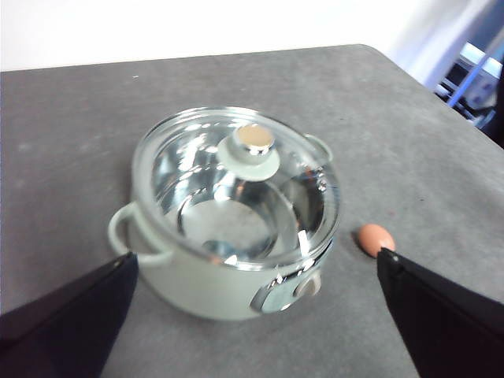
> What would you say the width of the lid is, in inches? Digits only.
9.2
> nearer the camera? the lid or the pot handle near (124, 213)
pot handle
